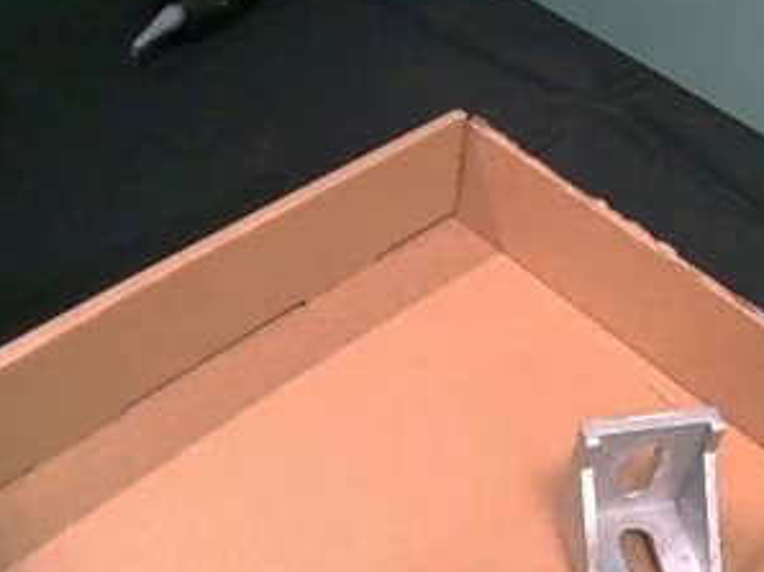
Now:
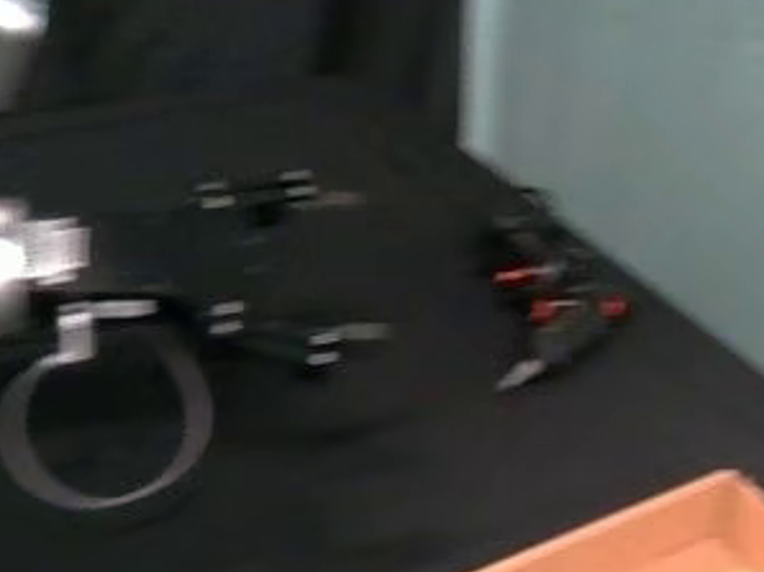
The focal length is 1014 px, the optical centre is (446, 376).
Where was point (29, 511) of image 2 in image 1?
out of view
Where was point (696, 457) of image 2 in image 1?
[427, 112]
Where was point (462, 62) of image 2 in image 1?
out of view
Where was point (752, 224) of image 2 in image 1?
out of view
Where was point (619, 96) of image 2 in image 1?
out of view
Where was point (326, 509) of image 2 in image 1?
out of view
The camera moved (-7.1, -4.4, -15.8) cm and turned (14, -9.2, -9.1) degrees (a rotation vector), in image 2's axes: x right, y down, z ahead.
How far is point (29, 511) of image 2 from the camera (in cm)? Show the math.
Match in image 1: out of view, so can't triangulate
Depth ≈ 46.0 cm
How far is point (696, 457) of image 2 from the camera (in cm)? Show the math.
Match in image 1: (427, 112)
Lens distortion: small
With the camera's turn undone = (427, 112) rotated by (-14, 9.2, 9.1) degrees = (611, 377)
Shift in x = 611 − 696 = -85 px
Pixels from centre = 611 − 446 = 165 px
Depth = (focal length × move right − pixels from centre × move ahead) / shift = (1014 × (-7.1) − 165 × (-15.8)) / (-85) = (-7199.4 − (-2607)) / (-85) = -4592.4 / (-85) = 54.0 cm
